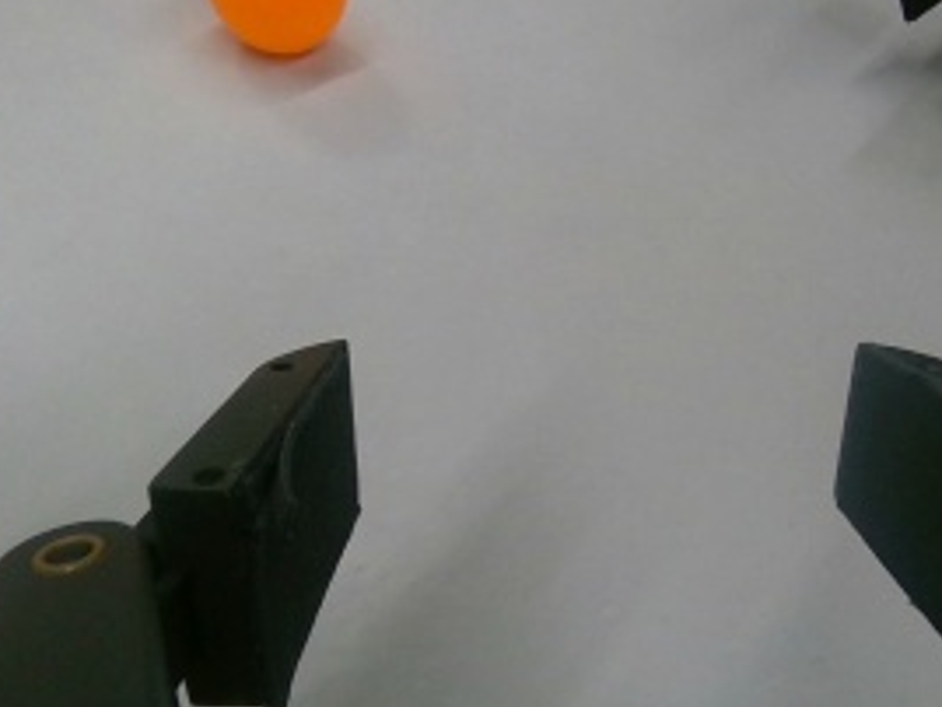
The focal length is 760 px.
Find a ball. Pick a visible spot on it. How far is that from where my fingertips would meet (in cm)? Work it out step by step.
Where the fingertips would meet: at (590, 398), depth ≈ 11.2 cm
Ball: at (278, 5), depth ≈ 21.0 cm
Forward = object depth - fingertip depth = 21.0 - 11.2 = 9.8 cm
Right of the fingertips ≈ -7.8 cm
Down from the fingertips ≈ -10.8 cm
Total distance = sqrt(forward^2 + right^2 + down^2) = sqrt(9.8^2 + (-7.8)^2 + (-10.8)^2) = 16.5 cm
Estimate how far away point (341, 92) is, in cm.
22.7
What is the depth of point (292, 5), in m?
0.211
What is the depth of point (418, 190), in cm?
21.0
